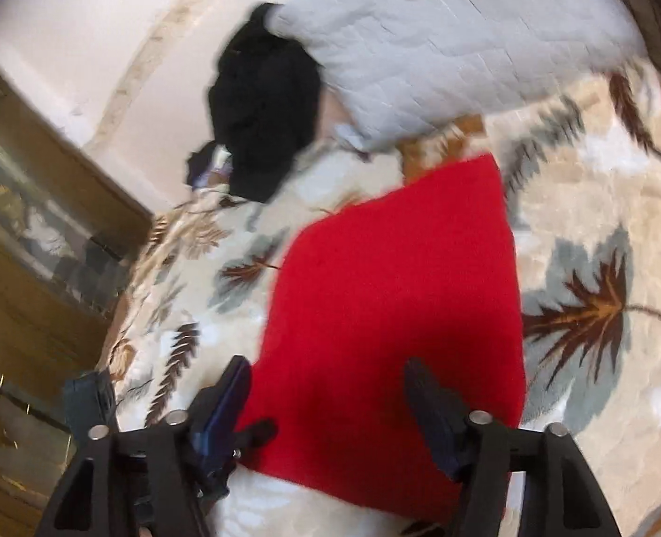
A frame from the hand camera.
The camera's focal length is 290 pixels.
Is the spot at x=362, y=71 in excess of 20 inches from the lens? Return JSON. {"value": false}
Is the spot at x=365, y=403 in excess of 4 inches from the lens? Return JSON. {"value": true}
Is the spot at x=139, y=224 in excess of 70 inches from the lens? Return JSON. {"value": false}
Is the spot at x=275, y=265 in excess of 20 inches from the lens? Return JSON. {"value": false}
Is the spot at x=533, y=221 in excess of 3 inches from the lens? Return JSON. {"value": true}
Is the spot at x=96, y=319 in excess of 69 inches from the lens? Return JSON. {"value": false}
